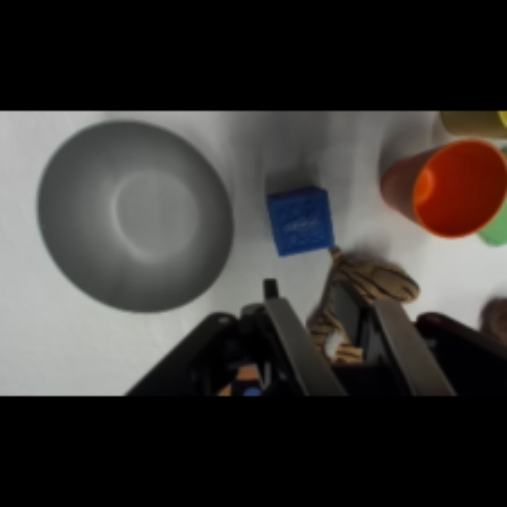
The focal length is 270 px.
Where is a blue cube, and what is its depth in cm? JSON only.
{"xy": [299, 220], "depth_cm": 26.4}
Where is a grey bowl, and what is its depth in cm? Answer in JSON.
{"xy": [134, 216], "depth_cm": 30.9}
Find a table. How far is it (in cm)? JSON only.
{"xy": [46, 329], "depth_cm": 35.1}
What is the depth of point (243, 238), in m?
0.320
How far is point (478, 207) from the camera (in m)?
0.251
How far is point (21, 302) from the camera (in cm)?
33.9
